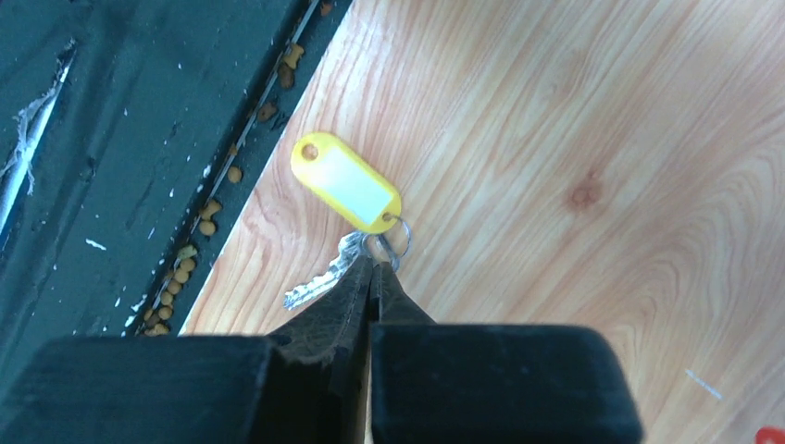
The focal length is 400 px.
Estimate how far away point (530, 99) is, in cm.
15.0
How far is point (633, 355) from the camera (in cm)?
17.3
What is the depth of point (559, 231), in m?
0.16
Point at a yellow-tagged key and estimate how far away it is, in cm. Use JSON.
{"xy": [330, 170], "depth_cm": 15.7}
